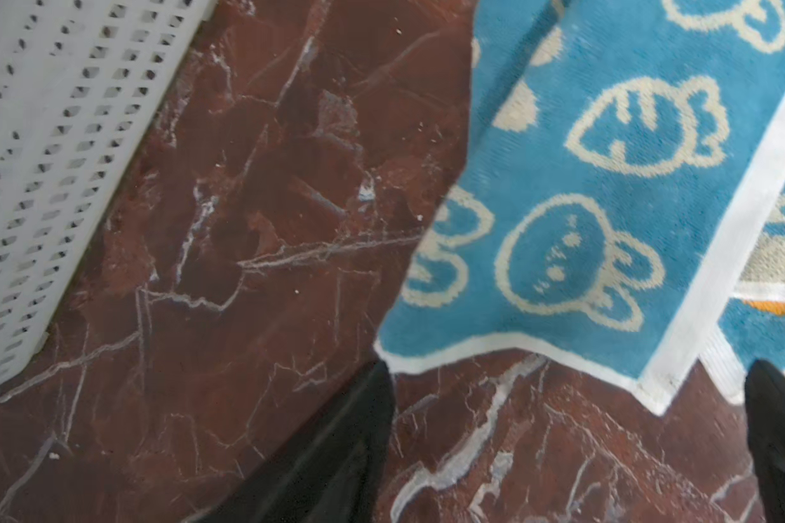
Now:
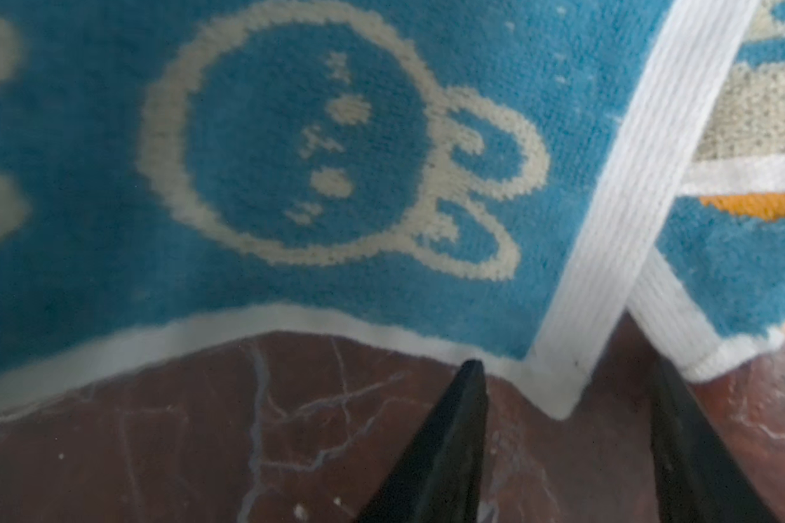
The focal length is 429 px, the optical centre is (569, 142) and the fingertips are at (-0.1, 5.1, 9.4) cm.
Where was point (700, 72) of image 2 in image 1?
[743, 237]
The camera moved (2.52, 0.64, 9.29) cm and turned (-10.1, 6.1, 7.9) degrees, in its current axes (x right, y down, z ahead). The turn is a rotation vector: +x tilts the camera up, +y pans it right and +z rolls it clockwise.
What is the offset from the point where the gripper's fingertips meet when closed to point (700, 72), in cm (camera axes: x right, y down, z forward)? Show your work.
In image 1: (743, 237)
Lens distortion: small, but non-square pixels can throw off triangulation
Depth ≈ 8.0 cm
Right of the camera = (x - centre x) · depth / focal length = (700 - 569) · 8.0 / 429 = 2.4 cm
Down from the camera = (y - centre y) · depth / focal length = (72 - 142) · 8.0 / 429 = -1.3 cm
From the fingertips = (right, down, depth) - fingertips = (2.4, -1.3, 8.0) - (-0.1, 5.1, 9.4) = (2.5, -6.4, -1.4) cm
If I closed now, would that point be between the fingertips? no
